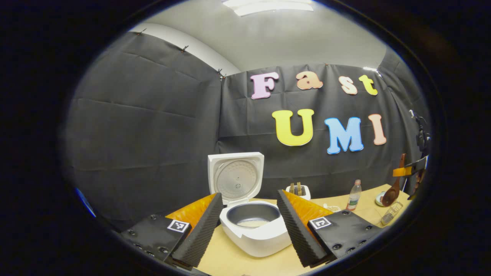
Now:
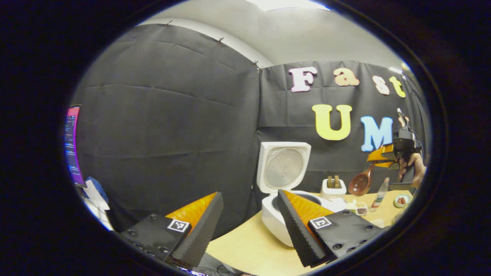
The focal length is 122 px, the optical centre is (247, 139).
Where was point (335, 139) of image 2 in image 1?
[297, 145]
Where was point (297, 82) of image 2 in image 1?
[257, 89]
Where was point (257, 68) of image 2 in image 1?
[221, 76]
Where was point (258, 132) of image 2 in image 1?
[219, 142]
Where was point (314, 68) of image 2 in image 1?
[276, 73]
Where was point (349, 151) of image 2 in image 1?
[313, 156]
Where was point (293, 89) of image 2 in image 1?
[253, 97]
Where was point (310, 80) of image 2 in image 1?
[271, 86]
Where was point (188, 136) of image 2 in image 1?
[148, 150]
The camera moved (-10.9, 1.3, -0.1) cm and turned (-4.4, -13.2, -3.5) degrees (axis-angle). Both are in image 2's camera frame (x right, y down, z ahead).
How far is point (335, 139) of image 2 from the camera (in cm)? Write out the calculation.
In image 1: (297, 145)
Lens distortion: too large to triangulate
Depth by eye ≈ 79.7 cm
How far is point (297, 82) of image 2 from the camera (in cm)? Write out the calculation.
In image 1: (257, 89)
Lens distortion: too large to triangulate
Depth by eye ≈ 104.0 cm
